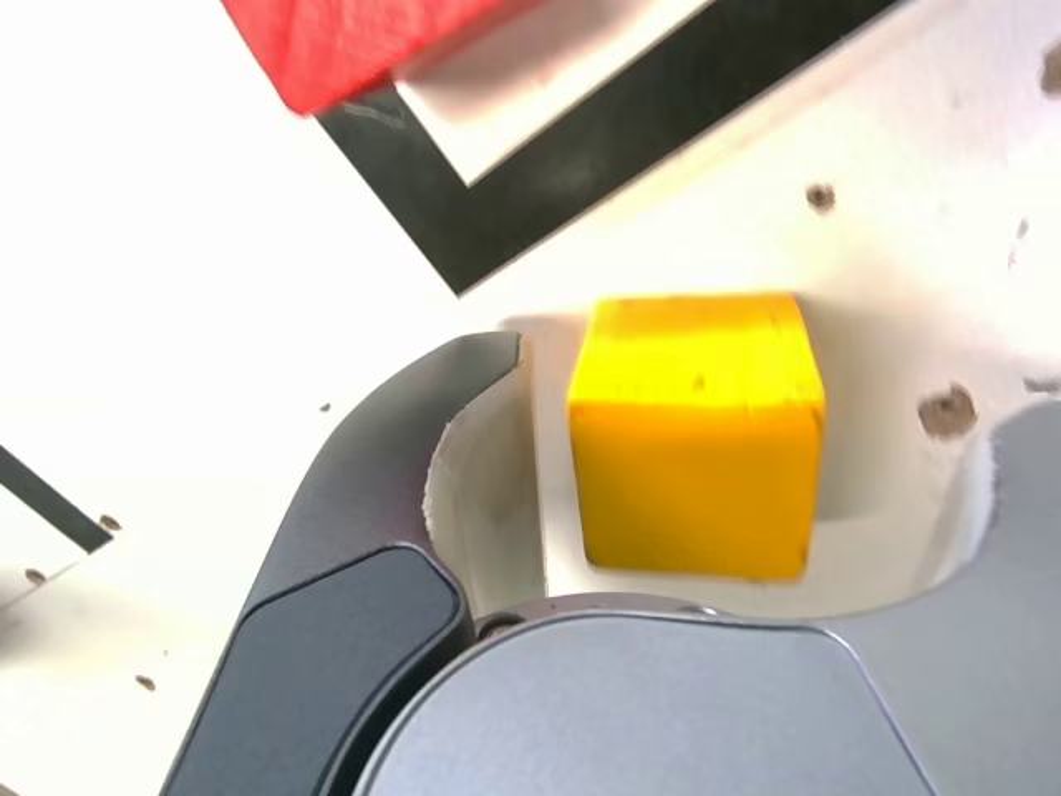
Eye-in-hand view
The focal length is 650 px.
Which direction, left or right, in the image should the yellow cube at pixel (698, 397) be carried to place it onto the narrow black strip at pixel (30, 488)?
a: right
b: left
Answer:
b: left
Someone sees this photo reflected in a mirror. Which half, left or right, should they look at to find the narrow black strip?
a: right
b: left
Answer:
a: right
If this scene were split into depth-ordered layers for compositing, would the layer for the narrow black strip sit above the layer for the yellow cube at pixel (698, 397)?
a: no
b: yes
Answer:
a: no
